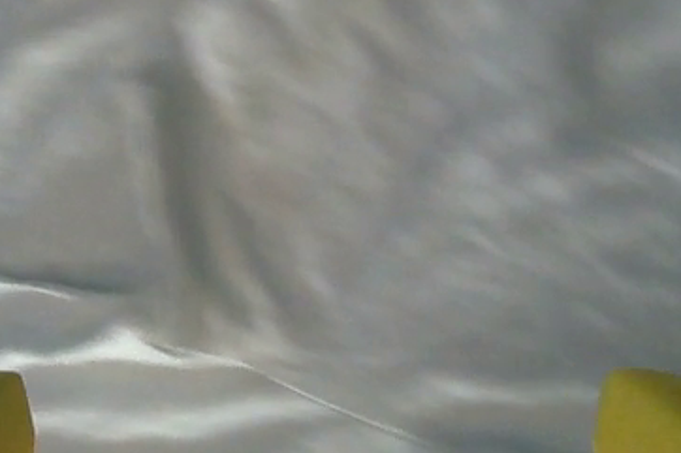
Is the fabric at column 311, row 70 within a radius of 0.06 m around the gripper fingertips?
No.
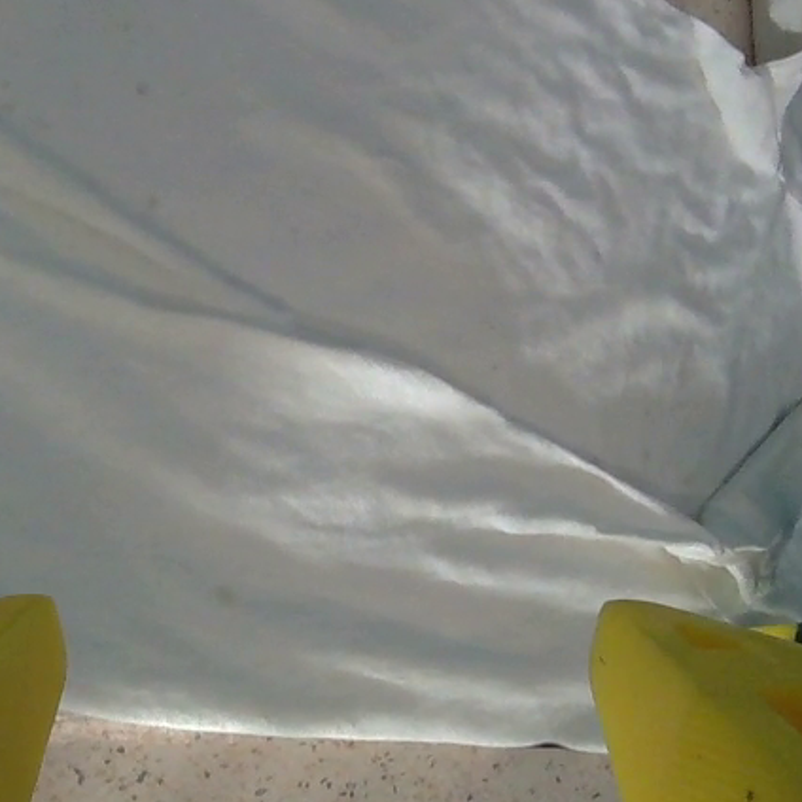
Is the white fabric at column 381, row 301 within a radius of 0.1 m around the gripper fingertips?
No.
